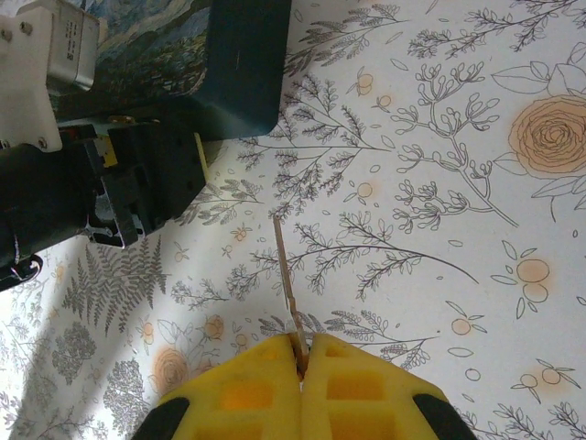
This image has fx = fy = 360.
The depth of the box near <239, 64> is 203 millimetres.
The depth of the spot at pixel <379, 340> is 197 millimetres.
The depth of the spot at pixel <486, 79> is 187 millimetres.
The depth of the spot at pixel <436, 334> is 183 millimetres.
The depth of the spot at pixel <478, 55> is 190 millimetres.
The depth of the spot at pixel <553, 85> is 171 millimetres.
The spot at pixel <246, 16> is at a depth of 209 millimetres.
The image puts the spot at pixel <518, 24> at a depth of 182 millimetres.
